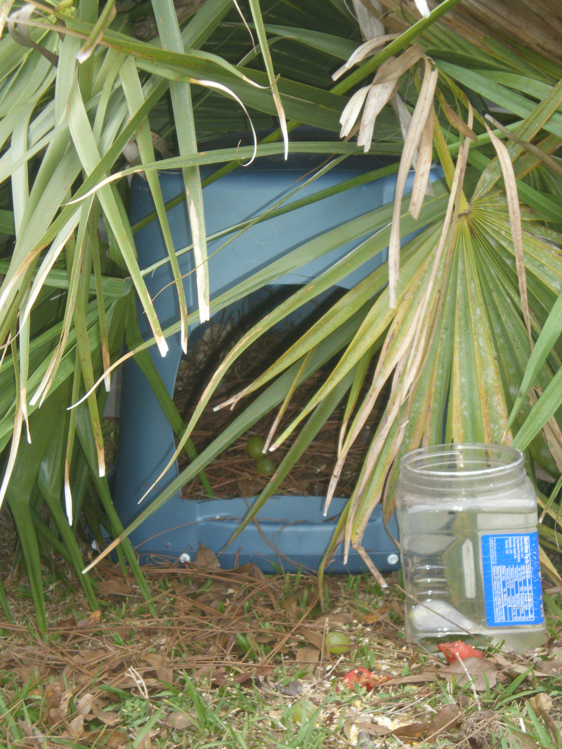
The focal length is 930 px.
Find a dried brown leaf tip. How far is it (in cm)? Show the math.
Position in the image: (404, 173)
Edges: (390, 308), (428, 58)
Span in the image = √((428 − 390)² + (308 − 58)²) = 253 px
True span ≈ 25.1 cm
Depth = focal length × true span / span in the image = 930 × 25.1 / 253 = 92.3 cm
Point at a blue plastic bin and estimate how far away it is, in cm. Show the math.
Position in the image: (227, 270)
Edges: (221, 564), (257, 165)
Span in the image = √((257 − 221)² + (564 − 165)²) = 401 px
True span ≈ 52.7 cm
Depth = focal length × true span / span in the image = 930 × 52.7 / 401 = 122.2 cm
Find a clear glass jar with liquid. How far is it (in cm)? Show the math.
Position in the image: (470, 546)
Edges: (451, 444), (487, 640)
Span in the image = √((487 − 451)² + (640 − 444)²) = 199 px
True span ≈ 22.0 cm
Depth = focal length × true span / span in the image = 930 × 22.0 / 199 = 102.8 cm
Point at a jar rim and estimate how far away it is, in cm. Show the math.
Position in the image: (463, 460)
Edges: (400, 463), (523, 458)
Span in the image = √((523 − 400)² + (463 − 458)²) = 123 px
True span ≈ 13.6 cm
Depth = focal length × true span / span in the image = 930 × 13.6 / 123 = 102.8 cm
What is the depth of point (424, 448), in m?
1.02
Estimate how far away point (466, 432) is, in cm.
100.4
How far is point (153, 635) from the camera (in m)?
1.09
